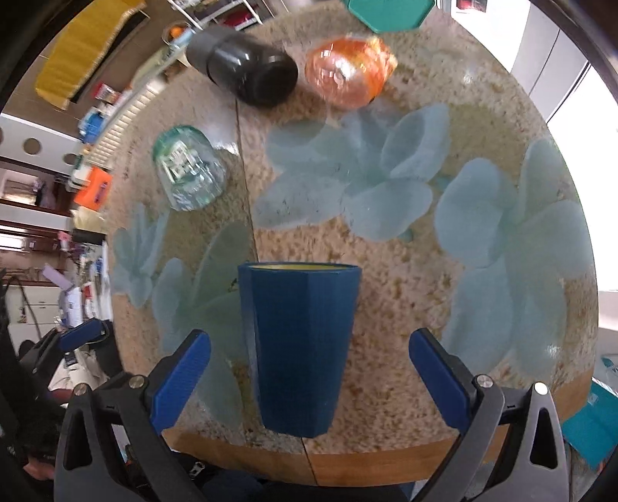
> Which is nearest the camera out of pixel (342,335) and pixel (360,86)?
pixel (342,335)
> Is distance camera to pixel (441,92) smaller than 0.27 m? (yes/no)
yes
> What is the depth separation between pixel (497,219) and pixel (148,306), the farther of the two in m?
0.113 m
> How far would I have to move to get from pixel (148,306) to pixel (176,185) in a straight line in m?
0.182 m
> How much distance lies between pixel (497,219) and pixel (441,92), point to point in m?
0.131 m
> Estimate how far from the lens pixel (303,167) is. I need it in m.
0.199 m
